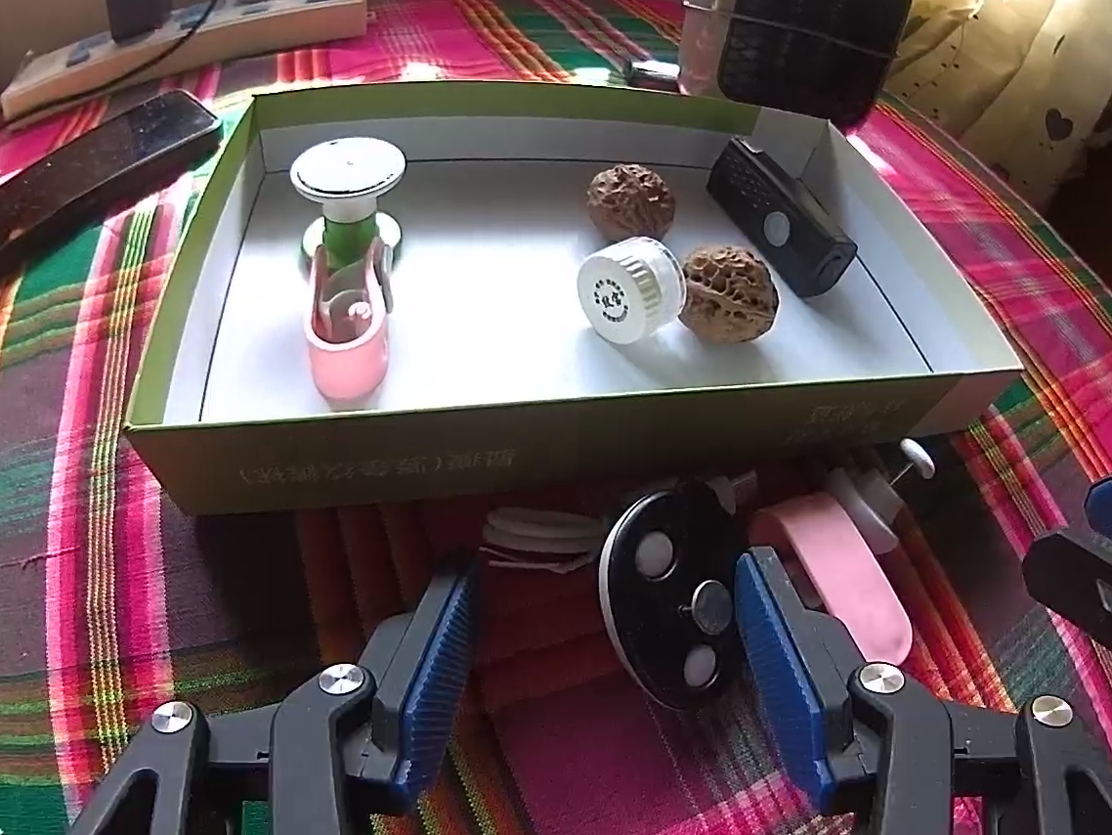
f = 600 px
1. After swapping the black remote at (767, 204) with the black phone at (159, 138), is the black phone at (159, 138) on the left or right side of the black remote at (767, 204), as seen by the camera?
Right.
2. Which side should I shove the black remote at (767, 204) from, left or right, so it slides out of the frame across the closer side edge?
Left.
3. Would a robot that believes the white cap at (626, 284) is further right than the black phone at (159, 138) in this view be mistaken?
No.
